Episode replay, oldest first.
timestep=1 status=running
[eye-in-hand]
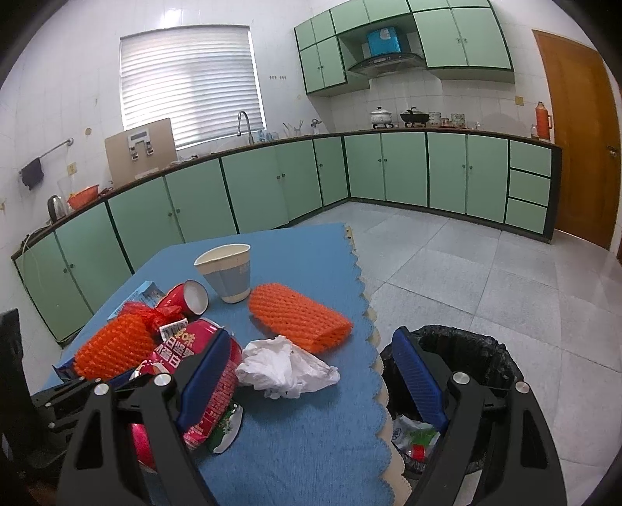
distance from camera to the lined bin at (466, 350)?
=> approx. 0.44 m
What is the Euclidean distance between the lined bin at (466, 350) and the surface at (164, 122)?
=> approx. 2.13 m
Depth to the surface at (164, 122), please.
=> approx. 1.31 m
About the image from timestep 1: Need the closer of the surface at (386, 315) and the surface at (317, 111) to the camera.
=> the surface at (386, 315)
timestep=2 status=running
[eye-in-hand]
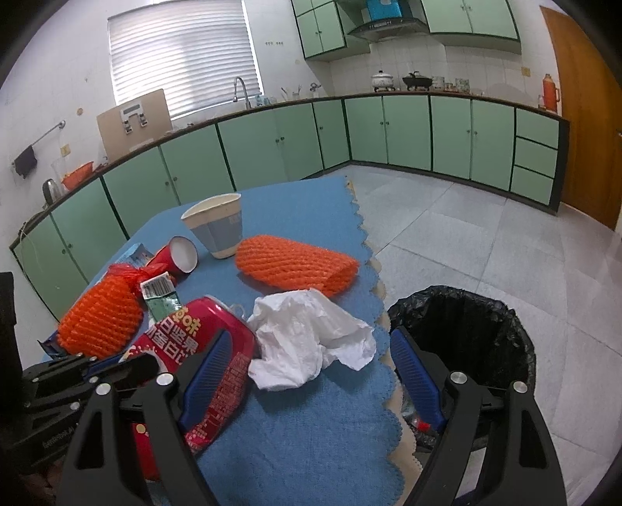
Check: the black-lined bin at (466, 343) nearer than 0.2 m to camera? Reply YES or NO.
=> NO
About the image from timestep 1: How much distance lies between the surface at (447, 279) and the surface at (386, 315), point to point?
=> approx. 0.43 m
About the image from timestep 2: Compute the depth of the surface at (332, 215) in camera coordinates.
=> approx. 0.34 m
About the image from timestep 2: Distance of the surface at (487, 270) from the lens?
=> approx. 0.88 m
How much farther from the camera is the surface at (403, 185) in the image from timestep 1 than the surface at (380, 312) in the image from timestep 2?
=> 1.85 m
